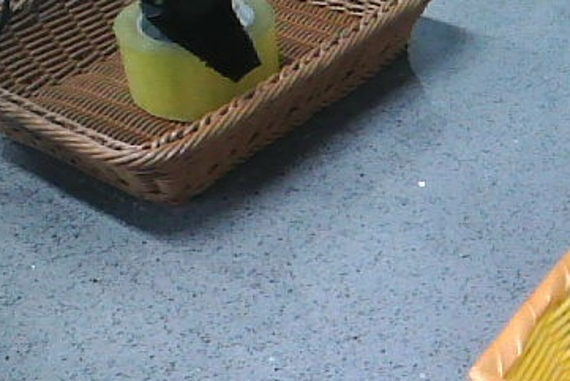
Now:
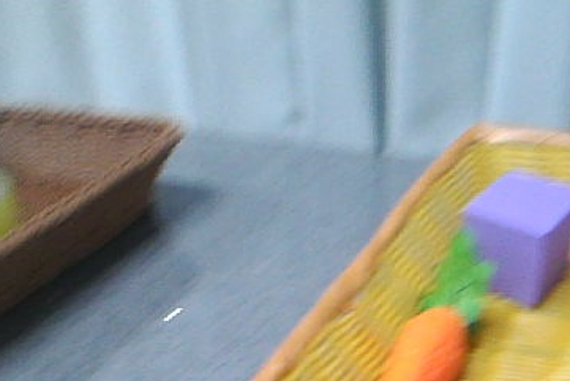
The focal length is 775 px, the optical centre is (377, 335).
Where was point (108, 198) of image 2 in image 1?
[375, 39]
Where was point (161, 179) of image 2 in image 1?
[419, 11]
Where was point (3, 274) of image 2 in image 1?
[270, 115]
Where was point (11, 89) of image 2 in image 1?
out of view
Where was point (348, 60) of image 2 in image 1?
out of view
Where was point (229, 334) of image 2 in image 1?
[480, 218]
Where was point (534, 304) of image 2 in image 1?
out of view
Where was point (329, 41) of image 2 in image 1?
out of view
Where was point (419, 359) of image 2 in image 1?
out of view
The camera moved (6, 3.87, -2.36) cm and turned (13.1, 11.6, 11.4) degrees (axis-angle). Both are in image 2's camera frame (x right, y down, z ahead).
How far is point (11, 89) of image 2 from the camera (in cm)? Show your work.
Same point in image 1: out of view, so can't triangulate
Depth by eye ≈ 93.9 cm
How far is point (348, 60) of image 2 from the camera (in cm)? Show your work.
Same point in image 1: out of view, so can't triangulate
Depth by eye ≈ 76.5 cm
